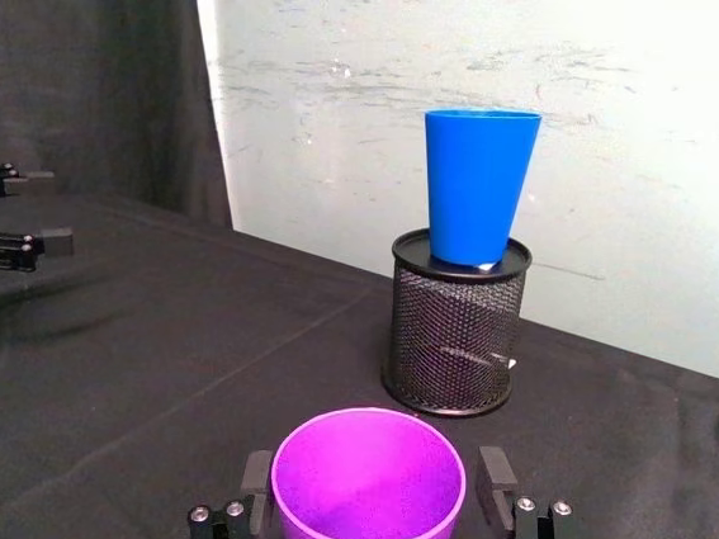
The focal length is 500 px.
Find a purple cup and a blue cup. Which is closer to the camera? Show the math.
Purple cup: pixel (369, 482), depth ≈ 20.3 cm
Blue cup: pixel (479, 149), depth ≈ 25.6 cm
Depths: 20.3 < 25.6
Answer: purple cup
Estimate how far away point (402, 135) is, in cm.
76.4
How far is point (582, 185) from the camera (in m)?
0.62
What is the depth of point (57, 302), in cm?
46.2
